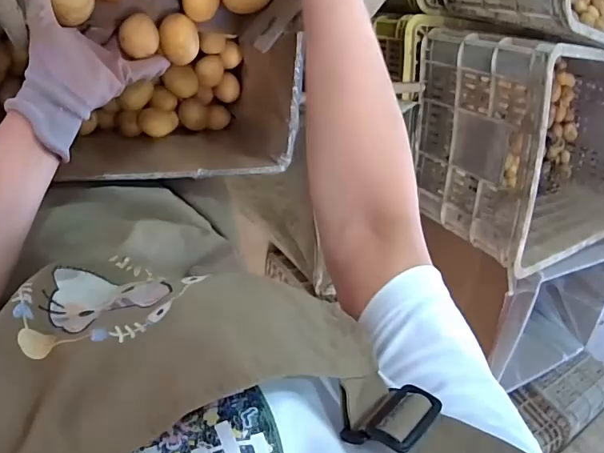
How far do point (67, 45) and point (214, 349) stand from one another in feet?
0.90

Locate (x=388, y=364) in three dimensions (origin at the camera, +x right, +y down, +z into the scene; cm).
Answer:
(5.3, 7.8, 27.6)

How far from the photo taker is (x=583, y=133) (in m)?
1.15

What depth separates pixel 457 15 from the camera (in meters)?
0.89

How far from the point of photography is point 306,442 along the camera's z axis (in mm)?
220

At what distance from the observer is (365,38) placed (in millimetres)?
327

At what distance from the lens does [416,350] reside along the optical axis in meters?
0.27

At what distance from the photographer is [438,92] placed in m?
0.87

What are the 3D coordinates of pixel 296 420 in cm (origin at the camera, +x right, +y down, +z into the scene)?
(0.2, 9.3, 22.8)

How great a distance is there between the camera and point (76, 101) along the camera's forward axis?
34.9cm

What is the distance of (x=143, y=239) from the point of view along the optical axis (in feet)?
1.25

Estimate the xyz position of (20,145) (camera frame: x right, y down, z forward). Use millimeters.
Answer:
(-204, -58, 316)

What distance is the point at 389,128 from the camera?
0.34 m
